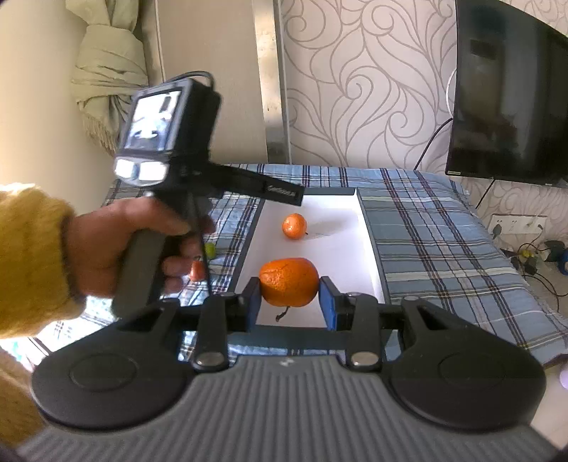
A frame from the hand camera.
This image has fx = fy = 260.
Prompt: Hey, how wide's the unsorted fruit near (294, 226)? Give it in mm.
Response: about 38mm

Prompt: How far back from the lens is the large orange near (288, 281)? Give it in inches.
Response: about 5.1in

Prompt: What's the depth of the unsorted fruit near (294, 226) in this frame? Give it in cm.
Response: about 39.7cm

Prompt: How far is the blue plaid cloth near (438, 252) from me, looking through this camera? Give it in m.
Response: about 0.364m

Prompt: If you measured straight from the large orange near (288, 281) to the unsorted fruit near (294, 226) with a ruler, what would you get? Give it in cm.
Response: about 26.8cm

